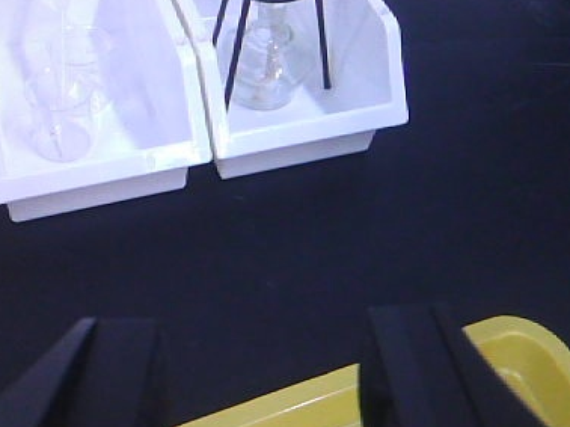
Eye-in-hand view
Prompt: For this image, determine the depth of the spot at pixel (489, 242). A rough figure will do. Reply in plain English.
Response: Somewhere near 578 mm.

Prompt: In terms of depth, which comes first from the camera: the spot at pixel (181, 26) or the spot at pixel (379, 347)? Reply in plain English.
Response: The closer one is the spot at pixel (379, 347).

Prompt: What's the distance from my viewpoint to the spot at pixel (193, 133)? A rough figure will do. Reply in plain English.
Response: 516 mm, roughly.

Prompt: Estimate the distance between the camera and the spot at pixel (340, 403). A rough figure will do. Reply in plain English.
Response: Maybe 456 mm.

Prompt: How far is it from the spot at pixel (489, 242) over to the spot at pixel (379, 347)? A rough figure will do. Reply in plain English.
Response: Close to 488 mm.

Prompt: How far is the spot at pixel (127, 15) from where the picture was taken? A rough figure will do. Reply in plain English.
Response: About 618 mm.

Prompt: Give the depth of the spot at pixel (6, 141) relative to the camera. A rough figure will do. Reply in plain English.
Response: The depth is 581 mm.

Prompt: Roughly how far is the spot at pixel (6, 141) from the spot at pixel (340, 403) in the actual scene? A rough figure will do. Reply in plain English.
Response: It's about 330 mm.

